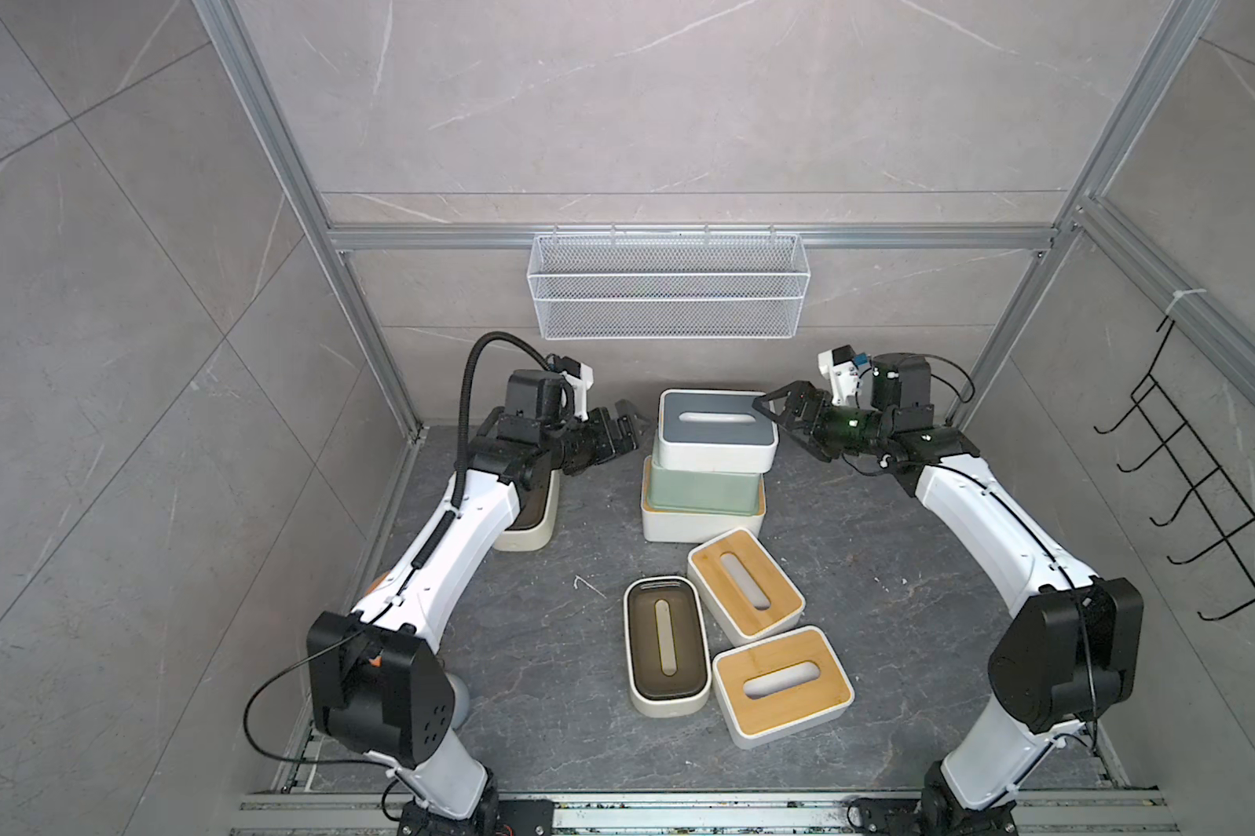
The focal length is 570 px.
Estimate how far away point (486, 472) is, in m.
0.572
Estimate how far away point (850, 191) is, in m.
0.894
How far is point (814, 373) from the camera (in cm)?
117.4
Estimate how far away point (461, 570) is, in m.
0.508
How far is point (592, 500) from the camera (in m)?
1.104
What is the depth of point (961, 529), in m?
0.575
